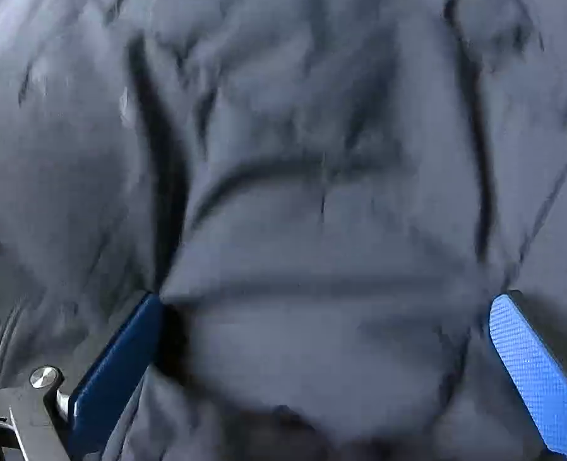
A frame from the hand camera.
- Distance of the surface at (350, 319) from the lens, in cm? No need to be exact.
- 11 centimeters
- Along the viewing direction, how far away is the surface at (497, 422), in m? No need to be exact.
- 0.09 meters
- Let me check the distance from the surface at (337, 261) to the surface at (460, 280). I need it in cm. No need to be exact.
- 4 centimeters
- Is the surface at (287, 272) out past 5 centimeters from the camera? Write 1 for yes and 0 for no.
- 1
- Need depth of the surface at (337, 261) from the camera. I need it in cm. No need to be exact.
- 11 centimeters
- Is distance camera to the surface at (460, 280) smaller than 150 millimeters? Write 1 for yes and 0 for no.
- 1
